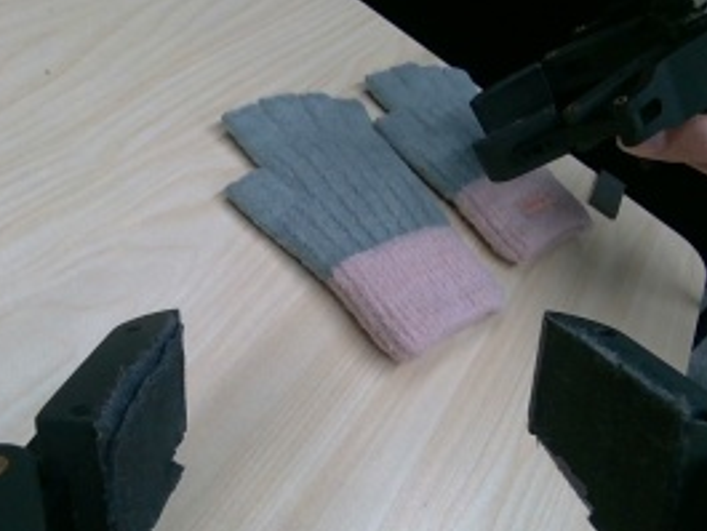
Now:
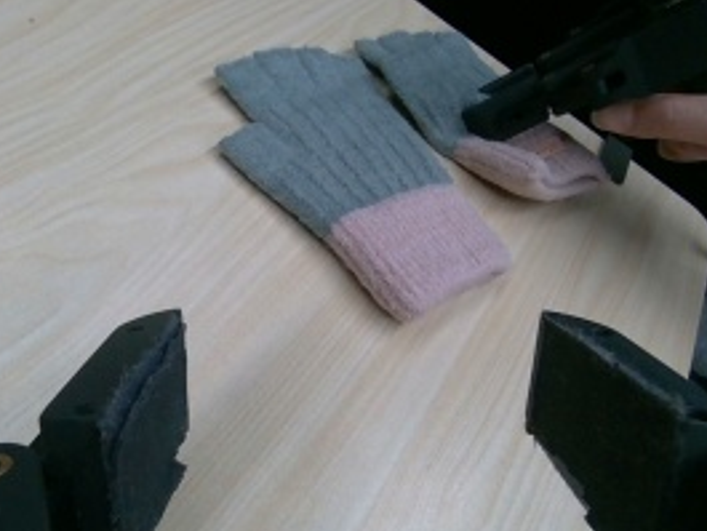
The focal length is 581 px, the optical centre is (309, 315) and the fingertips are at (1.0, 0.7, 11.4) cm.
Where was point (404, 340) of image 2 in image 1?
[402, 380]
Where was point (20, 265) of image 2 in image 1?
[37, 313]
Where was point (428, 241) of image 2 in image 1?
[425, 284]
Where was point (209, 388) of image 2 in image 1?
[216, 431]
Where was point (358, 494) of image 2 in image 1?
out of view
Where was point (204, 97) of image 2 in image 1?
[211, 143]
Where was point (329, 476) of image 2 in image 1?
[330, 514]
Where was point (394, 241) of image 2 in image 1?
[392, 284]
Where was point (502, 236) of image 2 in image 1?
[496, 277]
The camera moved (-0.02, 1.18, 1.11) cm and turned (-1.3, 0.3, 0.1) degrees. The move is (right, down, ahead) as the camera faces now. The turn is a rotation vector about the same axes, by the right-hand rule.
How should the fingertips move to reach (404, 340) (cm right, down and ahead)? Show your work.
Match in image 1: (402, 380)
Lens distortion: small
Without the rotation = (402, 380) rotated by (1.3, -0.3, -0.1) degrees = (399, 366)
Shift in y = 366 - 340 = 26 px
Pixels from centre = 366 - 315 = 51 px
Depth = (focal length · move down - pixels from centre · move ahead) / shift = (581 · 1.18 - 51 · 1.11) / 26 = (685.58 - 56.61) / 26 = 628.97 / 26 = 24.2 cm
Right of the camera = (x - centre x) · depth / focal length = (404 - 309) · 24.2 / 581 = 4.0 cm
Down from the camera = (y - centre y) · depth / focal length = (340 - 315) · 24.2 / 581 = 1.0 cm
From the fingertips = (right, down, depth) - fingertips = (4.0, 1.0, 24.2) - (1.0, 0.7, 11.4) = (3.0, 0.3, 12.8) cm
If I closed now, would that point be between the fingertips? no
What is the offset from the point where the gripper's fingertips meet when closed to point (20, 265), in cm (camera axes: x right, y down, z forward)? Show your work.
Match in image 1: (37, 313)
Lens distortion: small
Without the rotation = (37, 313) rotated by (1.3, -0.3, -0.1) degrees = (33, 300)
Shift in y = 300 - 265 = 35 px
Pixels from centre = 300 - 315 = -15 px
Depth = (focal length · move down - pixels from centre · move ahead) / shift = (581 · 1.18 - (-15) · 1.11) / 35 = (685.58 - (-16.65)) / 35 = 702.23 / 35 = 20.1 cm
Right of the camera = (x - centre x) · depth / focal length = (20 - 309) · 20.1 / 581 = -10.0 cm
Down from the camera = (y - centre y) · depth / focal length = (265 - 315) · 20.1 / 581 = -1.7 cm
From the fingertips = (right, down, depth) - fingertips = (-10.0, -1.7, 20.1) - (1.0, 0.7, 11.4) = (-11.0, -2.4, 8.7) cm
If I closed now, would that point be between the fingertips? no
